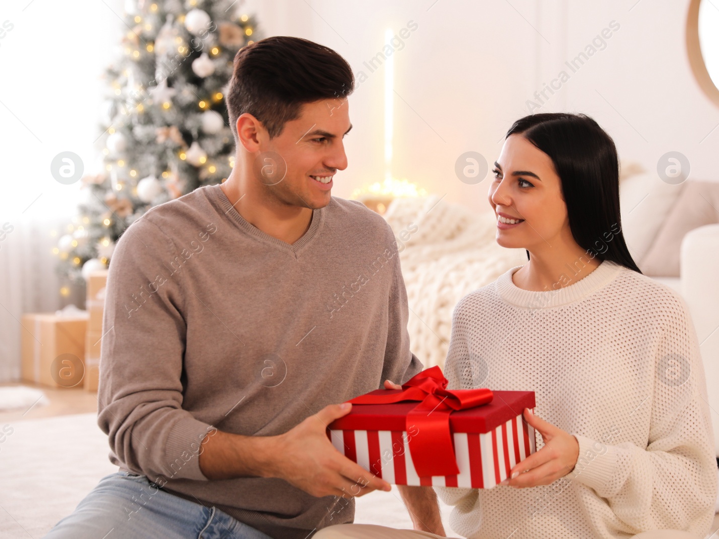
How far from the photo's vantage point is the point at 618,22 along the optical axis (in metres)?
3.67

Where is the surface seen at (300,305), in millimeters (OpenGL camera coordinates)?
(-103, -63, -1302)

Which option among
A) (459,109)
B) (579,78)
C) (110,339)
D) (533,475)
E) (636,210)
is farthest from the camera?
(459,109)

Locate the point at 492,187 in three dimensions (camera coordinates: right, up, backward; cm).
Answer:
(24, 15, -133)

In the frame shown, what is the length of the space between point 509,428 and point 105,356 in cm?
66

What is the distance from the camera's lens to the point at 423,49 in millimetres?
4959

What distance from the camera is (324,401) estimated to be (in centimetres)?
130

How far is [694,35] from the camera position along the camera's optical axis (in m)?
3.32

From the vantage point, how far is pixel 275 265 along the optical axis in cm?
132

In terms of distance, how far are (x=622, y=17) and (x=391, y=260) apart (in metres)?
2.78

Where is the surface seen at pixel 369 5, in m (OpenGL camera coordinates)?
(0.07, 1.87, -5.26)

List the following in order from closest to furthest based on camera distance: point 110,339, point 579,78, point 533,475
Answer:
point 533,475 → point 110,339 → point 579,78

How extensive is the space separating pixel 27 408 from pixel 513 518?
309 cm

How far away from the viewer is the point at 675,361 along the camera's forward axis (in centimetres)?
115

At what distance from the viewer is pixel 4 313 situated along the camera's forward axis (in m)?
4.51

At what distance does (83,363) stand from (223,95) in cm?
171

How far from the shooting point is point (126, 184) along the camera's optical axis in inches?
173

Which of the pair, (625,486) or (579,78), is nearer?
(625,486)

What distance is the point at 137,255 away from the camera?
125cm

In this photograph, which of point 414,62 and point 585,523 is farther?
point 414,62

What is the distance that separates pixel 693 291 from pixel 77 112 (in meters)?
3.87

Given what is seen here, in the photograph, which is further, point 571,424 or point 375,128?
point 375,128

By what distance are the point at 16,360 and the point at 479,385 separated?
3.97 m
